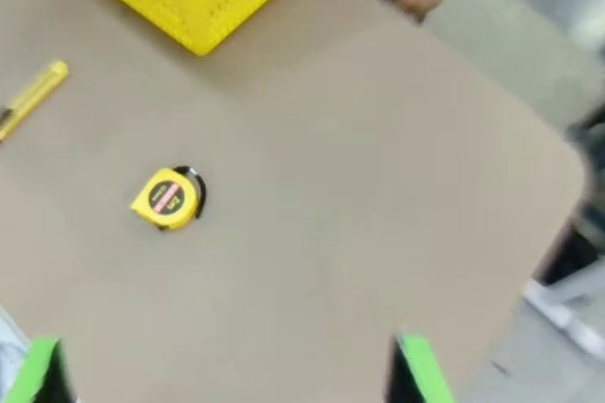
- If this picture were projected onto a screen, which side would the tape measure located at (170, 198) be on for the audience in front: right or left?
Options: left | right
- left
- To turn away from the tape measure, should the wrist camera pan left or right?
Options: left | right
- right
